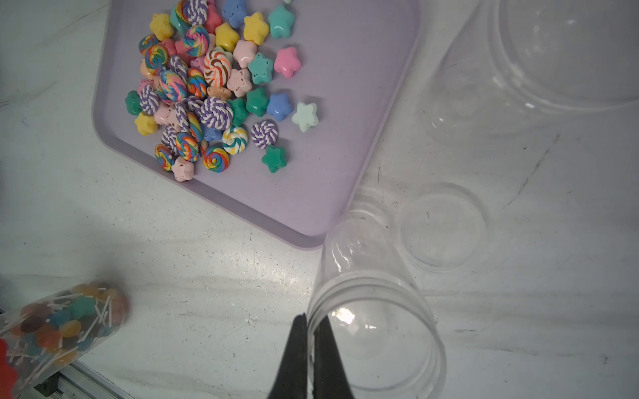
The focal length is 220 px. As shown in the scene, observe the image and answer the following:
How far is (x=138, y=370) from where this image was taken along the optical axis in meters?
0.300

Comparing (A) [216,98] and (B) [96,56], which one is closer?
(A) [216,98]

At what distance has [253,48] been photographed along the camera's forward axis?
0.670 ft

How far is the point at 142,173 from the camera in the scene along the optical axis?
0.265 m

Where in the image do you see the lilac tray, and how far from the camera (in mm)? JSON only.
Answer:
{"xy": [345, 138], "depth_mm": 202}

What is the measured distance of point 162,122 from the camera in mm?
236

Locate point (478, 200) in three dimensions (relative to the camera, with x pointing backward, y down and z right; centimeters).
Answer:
(-18.3, 0.1, 13.8)

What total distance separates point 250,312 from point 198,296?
0.068m

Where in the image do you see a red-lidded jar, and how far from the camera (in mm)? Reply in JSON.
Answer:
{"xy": [52, 331], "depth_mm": 226}

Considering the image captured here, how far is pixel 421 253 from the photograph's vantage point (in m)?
0.197

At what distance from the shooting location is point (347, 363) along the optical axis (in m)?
0.173

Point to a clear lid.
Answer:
[443,231]

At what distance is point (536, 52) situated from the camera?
0.536 ft

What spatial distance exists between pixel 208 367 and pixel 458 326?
0.277 metres

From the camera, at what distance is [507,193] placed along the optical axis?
0.177 m

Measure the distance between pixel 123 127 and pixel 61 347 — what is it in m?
0.228

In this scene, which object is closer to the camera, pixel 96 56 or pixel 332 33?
pixel 332 33

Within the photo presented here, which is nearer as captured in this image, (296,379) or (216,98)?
(296,379)

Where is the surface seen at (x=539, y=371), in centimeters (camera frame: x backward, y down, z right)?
(-18.4, 13.3, 18.9)

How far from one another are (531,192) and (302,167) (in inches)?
7.31
